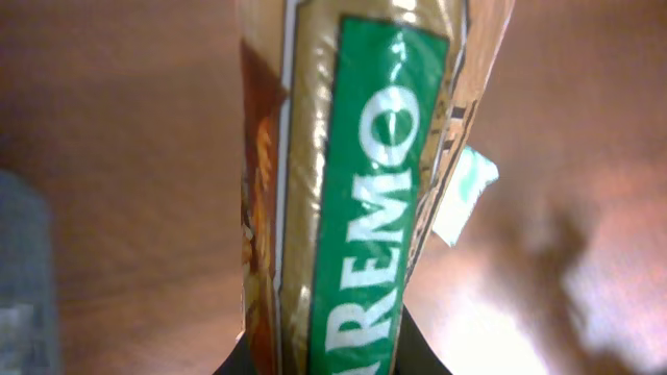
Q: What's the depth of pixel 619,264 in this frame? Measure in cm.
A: 51.0 centimetres
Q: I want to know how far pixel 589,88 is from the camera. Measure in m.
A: 0.543 metres
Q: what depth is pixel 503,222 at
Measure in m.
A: 0.484 metres
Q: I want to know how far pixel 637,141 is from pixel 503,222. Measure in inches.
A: 11.3 inches
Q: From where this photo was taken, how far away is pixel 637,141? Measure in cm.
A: 54.7 centimetres
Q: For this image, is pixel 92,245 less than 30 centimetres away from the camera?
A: No
